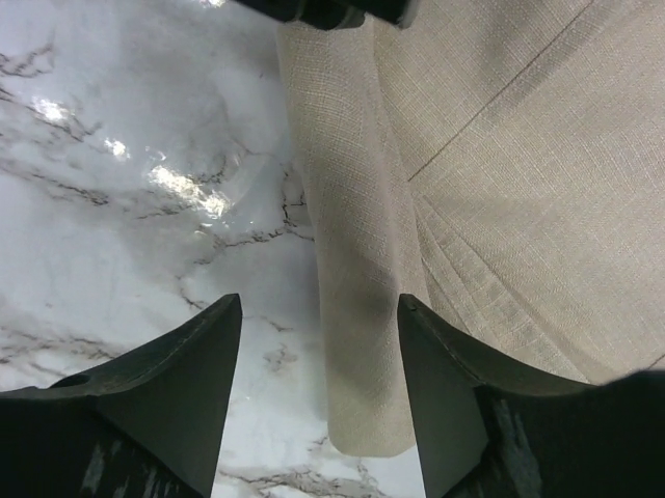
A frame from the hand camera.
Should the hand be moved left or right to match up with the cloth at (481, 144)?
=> Right.
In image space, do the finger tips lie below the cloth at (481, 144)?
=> Yes.
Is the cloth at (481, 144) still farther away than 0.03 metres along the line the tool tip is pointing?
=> Yes.
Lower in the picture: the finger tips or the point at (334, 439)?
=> The point at (334, 439).
